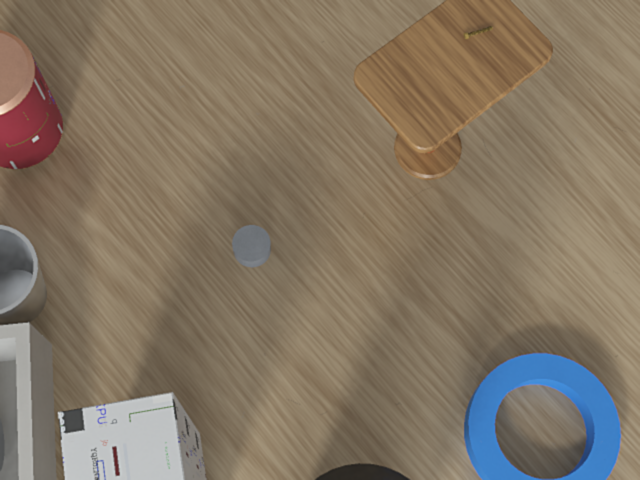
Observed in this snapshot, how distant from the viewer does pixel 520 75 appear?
0.738 metres

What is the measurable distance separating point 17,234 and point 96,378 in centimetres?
13.1

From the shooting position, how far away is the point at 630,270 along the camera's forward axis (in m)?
0.863

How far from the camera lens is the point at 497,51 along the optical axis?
2.440 feet

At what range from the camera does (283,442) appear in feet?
2.672

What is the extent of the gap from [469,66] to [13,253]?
0.376m

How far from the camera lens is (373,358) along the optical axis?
836mm

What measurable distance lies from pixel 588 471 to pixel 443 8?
1.176 feet

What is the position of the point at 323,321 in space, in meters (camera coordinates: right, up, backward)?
(0.003, -0.065, -0.844)

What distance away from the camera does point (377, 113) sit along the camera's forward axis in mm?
902

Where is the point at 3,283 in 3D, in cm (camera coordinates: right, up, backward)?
(-25.3, -3.5, -84.4)

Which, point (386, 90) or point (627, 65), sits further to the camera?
point (627, 65)

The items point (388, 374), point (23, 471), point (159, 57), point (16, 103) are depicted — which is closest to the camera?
point (23, 471)

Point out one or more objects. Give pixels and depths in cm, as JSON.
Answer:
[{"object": "cap", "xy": [251, 246], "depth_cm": 84.5}]

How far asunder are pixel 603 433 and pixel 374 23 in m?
0.398

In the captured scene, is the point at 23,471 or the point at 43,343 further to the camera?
the point at 43,343

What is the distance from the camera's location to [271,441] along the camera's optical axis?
2.672 feet

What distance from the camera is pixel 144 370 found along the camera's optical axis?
82.9cm
